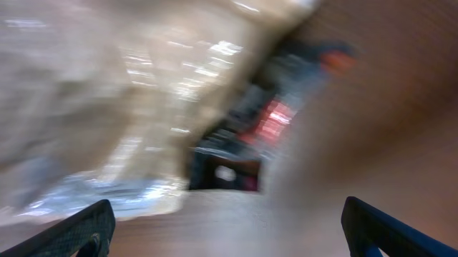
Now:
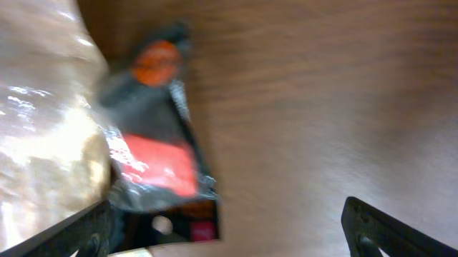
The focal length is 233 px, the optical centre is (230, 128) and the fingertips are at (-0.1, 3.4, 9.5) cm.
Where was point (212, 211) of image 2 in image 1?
[256, 171]
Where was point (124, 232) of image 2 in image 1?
[204, 173]
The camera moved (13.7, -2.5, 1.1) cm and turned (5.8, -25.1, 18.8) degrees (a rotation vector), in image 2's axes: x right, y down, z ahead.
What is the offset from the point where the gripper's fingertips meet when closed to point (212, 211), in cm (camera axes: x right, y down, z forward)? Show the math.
Same point in image 1: (256, 171)
Lens distortion: small
Corrected for the turn = (256, 171) rotated by (-5.8, 25.1, -18.8) degrees = (394, 174)
Parallax in x = 394 - 212 = 182 px
Pixels from centre = 394 - 230 = 164 px
Depth = (focal length * move right - pixels from centre * move ahead) / parallax = (233 * 13.7 - 164 * 1.1) / 182 = (3192.1 - 180.4) / 182 = 3011.7 / 182 = 16.5 cm
Right of the camera = (x - centre x) * depth / focal length = (212 - 230) * 16.5 / 233 = -1.3 cm
Down from the camera = (y - centre y) * depth / focal length = (211 - 128) * 16.5 / 233 = 5.9 cm
From the fingertips = (right, down, depth) - fingertips = (-1.3, 5.9, 16.5) - (-0.1, 3.4, 9.5) = (-1.2, 2.5, 7.0) cm
Between the fingers? no
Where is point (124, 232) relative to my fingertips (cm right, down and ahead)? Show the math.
Same point in image 1: (204, 173)
Lens distortion: small
Corrected for the turn = (204, 173) rotated by (-5.8, 25.1, -18.8) degrees = (330, 191)
Parallax in x = 330 - 124 = 206 px
Pixels from centre = 330 - 230 = 100 px
Depth = (focal length * move right - pixels from centre * move ahead) / parallax = (233 * 13.7 - 100 * 1.1) / 206 = (3192.1 - 110) / 206 = 3082.1 / 206 = 15.0 cm
Right of the camera = (x - centre x) * depth / focal length = (124 - 230) * 15.0 / 233 = -6.8 cm
Down from the camera = (y - centre y) * depth / focal length = (232 - 128) * 15.0 / 233 = 6.7 cm
From the fingertips = (right, down, depth) - fingertips = (-6.8, 6.7, 15.0) - (-0.1, 3.4, 9.5) = (-6.7, 3.3, 5.5) cm
Between the fingers? no
